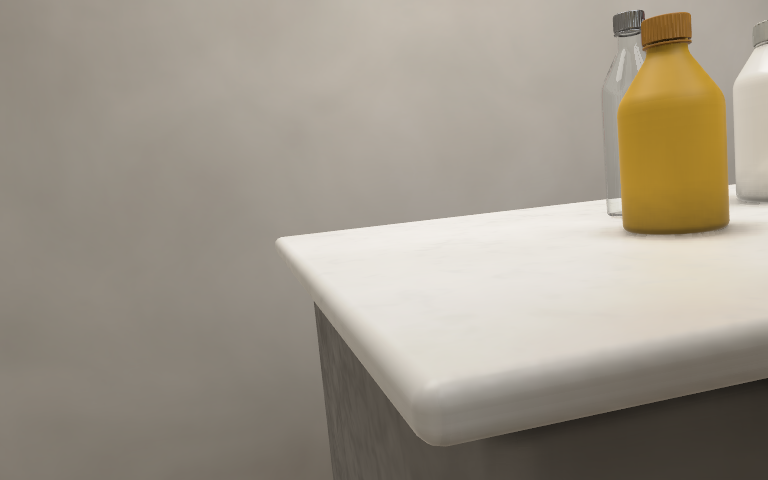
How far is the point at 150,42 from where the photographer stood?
125.4 centimetres

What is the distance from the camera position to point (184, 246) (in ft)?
4.277

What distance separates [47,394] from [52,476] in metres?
0.179

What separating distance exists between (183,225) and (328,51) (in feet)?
1.644

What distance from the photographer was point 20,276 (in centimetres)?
122.9

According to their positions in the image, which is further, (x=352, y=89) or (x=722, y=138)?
(x=352, y=89)

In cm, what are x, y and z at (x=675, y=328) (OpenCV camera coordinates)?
(11.6, 3.5, 24.0)

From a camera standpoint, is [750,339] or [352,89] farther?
[352,89]

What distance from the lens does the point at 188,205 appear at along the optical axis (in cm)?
129.9

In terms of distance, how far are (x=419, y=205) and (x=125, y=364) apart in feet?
2.437

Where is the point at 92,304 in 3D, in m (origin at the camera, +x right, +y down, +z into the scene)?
(-0.615, 0.136, 1.267)

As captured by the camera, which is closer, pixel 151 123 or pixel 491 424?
pixel 491 424

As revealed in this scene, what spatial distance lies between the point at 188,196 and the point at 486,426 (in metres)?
1.193

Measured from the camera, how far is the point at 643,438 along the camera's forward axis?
0.259m

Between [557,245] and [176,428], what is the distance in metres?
1.108

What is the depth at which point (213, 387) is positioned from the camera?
52.90 inches

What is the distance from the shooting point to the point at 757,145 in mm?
662

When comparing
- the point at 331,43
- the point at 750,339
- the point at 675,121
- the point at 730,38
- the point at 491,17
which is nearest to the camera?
the point at 750,339

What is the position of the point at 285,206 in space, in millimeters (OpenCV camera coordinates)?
(-222, -75, 1351)

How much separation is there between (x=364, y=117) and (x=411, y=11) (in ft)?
0.883

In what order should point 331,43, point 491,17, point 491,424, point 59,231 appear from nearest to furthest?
1. point 491,424
2. point 59,231
3. point 331,43
4. point 491,17

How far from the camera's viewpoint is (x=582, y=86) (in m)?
1.511

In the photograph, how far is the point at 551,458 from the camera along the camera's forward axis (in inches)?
9.77
